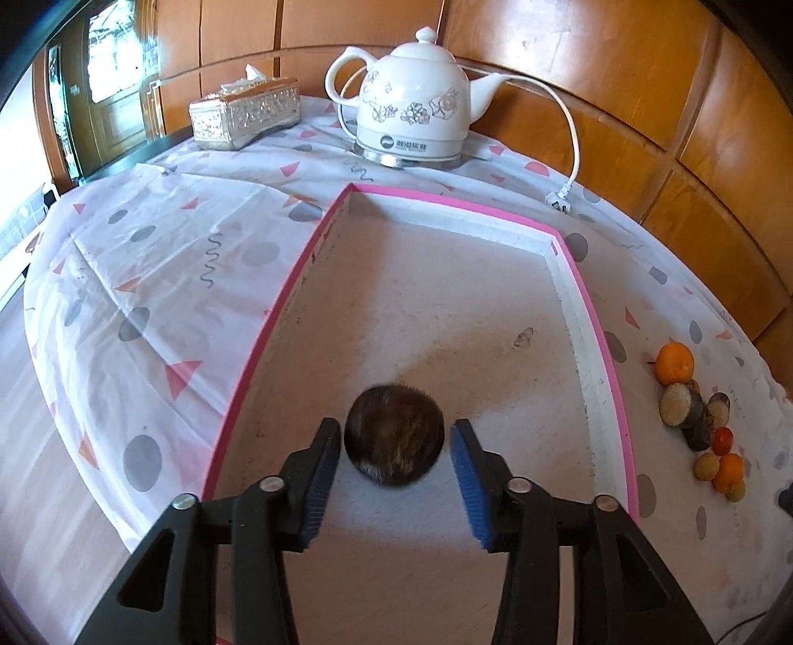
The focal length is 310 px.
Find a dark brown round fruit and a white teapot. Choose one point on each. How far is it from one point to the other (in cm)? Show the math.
Dark brown round fruit: pixel (395, 430), depth ≈ 11.3 cm
White teapot: pixel (417, 103), depth ≈ 26.4 cm
Gap in the image plane ≈ 30.6 cm
Depth gap = 26.4 − 11.3 = 15.1 cm
Distance = √(gap in the image plane² + depth gap²) = √(30.6² + 15.1²) = 34.1 cm
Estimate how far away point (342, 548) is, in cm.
10.7
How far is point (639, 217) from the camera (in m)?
0.328
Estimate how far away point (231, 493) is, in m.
0.106
